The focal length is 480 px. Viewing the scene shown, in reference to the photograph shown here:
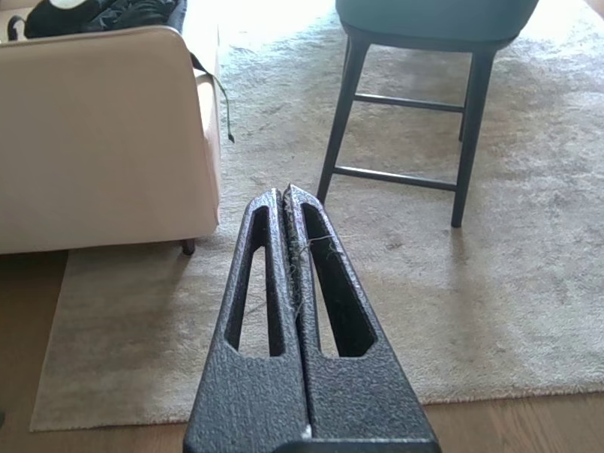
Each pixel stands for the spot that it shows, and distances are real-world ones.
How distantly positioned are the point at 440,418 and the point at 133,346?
0.69 metres

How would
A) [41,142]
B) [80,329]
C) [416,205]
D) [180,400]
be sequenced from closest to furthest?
[41,142] < [180,400] < [80,329] < [416,205]

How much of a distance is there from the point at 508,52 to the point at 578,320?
3.614 ft

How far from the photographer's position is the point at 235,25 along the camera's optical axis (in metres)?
2.02

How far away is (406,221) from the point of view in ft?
4.47

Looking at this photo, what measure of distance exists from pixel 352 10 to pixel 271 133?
651mm

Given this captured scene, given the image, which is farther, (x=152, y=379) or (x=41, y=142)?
(x=152, y=379)

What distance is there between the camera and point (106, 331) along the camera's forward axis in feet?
3.67

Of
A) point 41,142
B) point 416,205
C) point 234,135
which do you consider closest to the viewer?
point 41,142

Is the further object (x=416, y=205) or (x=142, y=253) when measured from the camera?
(x=416, y=205)

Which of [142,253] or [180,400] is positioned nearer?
[180,400]

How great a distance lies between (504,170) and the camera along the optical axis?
1.49 meters

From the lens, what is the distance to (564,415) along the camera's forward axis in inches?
41.57

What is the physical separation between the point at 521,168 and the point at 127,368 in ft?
4.04

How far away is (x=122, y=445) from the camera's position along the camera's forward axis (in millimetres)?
971

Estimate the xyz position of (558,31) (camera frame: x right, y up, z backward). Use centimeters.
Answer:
(97.2, 75.1, -197.3)

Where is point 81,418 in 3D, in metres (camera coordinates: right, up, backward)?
(-0.477, -0.416, -0.989)

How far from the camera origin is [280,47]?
191.0 centimetres

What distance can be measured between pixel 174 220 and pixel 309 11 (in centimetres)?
140.5

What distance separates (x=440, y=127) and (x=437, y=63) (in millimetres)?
371

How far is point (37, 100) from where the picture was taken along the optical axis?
0.79 m

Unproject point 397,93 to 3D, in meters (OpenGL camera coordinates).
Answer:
(0.324, 0.466, -1.738)

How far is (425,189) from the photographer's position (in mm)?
1436
